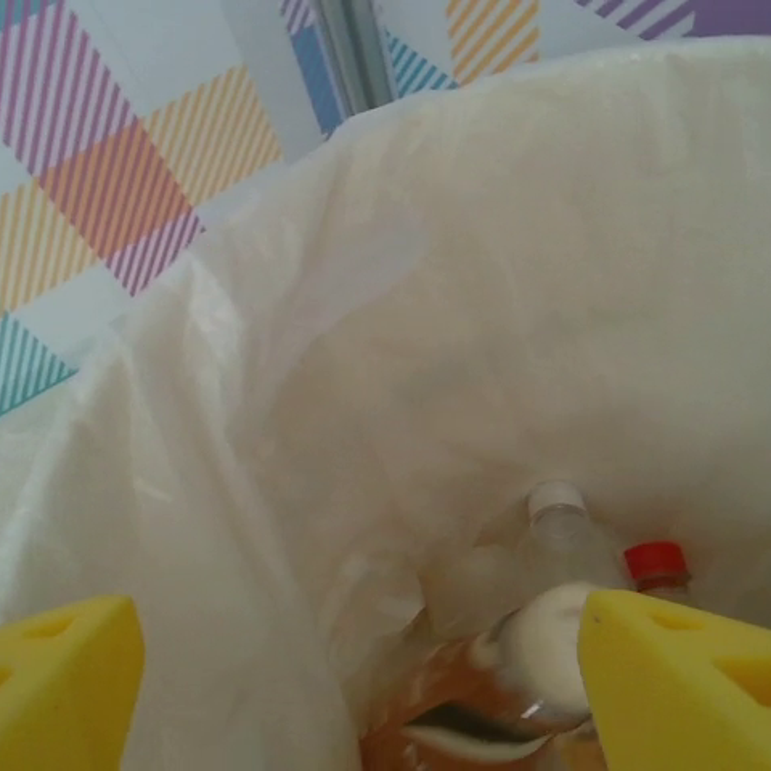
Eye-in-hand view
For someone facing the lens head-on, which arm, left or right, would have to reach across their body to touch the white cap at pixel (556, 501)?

right

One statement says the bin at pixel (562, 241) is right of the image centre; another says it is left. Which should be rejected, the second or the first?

the second

